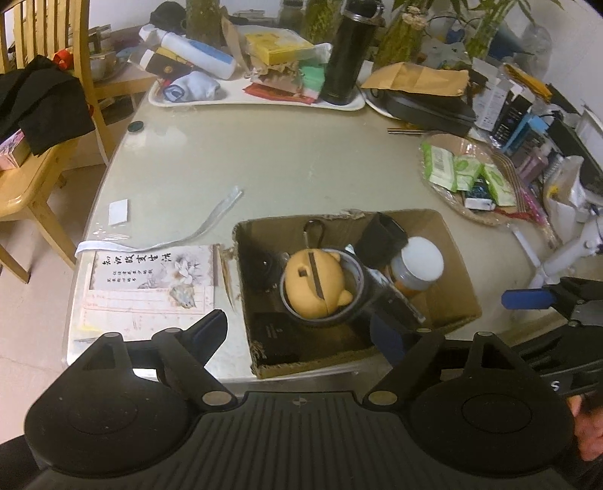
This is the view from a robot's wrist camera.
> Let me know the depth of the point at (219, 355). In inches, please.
10.1 inches
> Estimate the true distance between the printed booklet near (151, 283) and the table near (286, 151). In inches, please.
10.7 inches
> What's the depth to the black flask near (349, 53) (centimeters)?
40.7 centimeters
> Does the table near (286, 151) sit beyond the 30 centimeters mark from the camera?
Yep
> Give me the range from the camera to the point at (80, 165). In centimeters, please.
84.3 centimeters
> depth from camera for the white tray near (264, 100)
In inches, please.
17.9 inches
